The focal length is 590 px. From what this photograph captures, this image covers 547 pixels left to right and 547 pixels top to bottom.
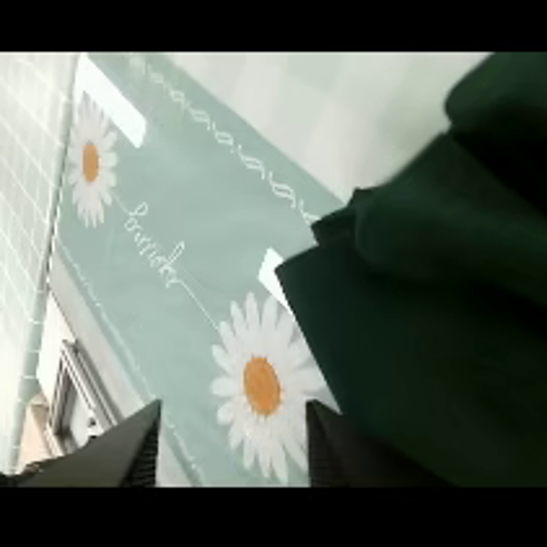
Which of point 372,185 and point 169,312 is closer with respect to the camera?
point 372,185

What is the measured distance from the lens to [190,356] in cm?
47.8

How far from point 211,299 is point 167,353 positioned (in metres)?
0.090

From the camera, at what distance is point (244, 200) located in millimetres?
410

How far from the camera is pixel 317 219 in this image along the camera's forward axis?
357 millimetres

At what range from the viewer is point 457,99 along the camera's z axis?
0.279 metres

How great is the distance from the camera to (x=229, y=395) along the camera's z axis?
0.438 metres

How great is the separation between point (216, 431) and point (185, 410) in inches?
1.84

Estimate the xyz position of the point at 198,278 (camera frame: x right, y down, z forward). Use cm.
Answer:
(-5.9, 0.4, 46.1)

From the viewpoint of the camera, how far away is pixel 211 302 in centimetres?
44.9

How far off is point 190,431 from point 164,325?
0.307ft

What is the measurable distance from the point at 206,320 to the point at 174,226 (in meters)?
0.084

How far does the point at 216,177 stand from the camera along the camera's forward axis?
0.434 metres

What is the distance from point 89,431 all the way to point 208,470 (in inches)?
11.08

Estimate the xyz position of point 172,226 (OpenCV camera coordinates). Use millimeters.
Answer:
(-83, -38, 487)

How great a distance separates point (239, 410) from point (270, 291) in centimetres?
9.8

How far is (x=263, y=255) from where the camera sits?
1.305 ft

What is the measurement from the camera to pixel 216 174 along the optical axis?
0.433 metres

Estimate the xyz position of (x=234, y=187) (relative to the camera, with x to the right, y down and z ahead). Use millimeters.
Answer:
(-27, -60, 418)

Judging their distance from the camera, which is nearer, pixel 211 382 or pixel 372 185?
pixel 372 185
